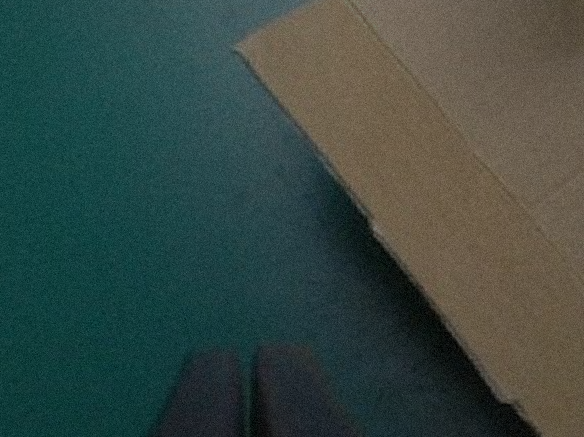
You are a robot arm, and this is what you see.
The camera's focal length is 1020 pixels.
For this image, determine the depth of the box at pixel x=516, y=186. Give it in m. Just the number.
0.366

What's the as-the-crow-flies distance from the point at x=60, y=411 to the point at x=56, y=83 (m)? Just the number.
0.127

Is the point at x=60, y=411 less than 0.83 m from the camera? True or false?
true

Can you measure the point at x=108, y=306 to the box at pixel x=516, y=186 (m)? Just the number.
0.156

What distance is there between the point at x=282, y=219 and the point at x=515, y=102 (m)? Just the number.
0.095

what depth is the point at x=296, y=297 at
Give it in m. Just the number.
0.378

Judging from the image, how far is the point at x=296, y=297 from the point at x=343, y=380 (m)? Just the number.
0.034

